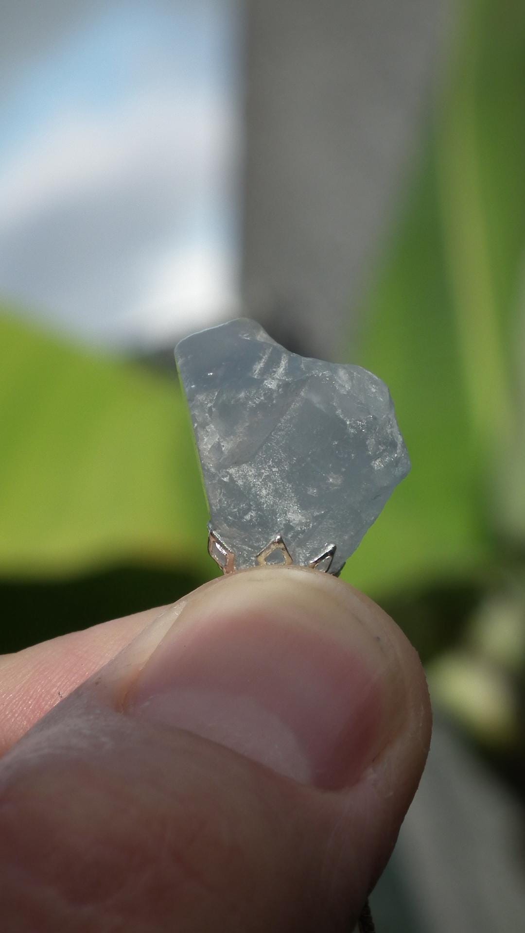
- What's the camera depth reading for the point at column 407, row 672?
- 6.3 cm
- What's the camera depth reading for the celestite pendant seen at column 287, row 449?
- 6.9 cm
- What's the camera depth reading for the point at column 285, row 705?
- 6.0 cm
